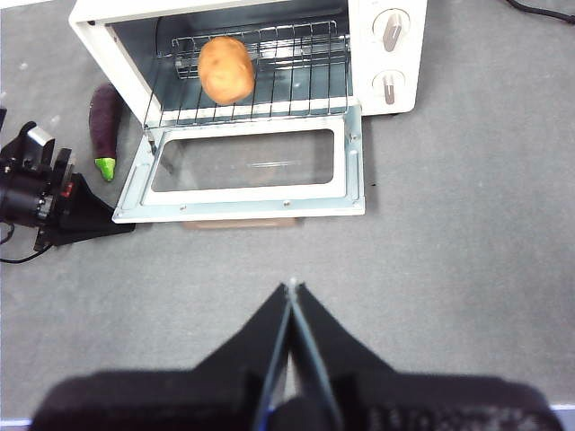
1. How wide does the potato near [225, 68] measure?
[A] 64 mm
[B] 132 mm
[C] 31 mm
A
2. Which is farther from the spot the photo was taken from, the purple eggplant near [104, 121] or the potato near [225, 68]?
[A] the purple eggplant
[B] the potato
A
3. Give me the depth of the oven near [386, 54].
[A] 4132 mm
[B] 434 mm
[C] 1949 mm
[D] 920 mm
B
